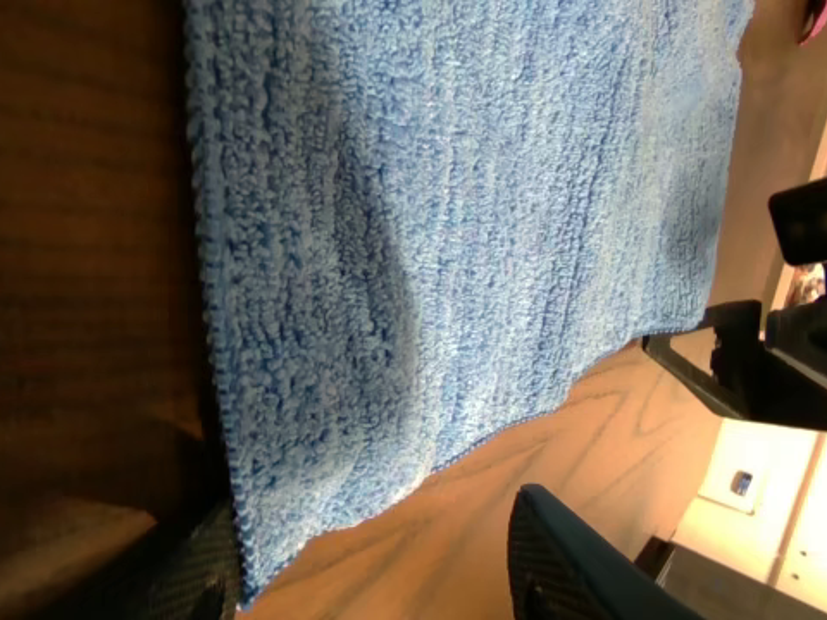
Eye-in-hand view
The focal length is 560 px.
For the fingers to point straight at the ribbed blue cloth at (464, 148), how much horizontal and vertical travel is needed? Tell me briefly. Go 2.0cm to the right and 5.2cm up.
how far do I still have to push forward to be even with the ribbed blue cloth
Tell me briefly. Approx. 4.7cm.
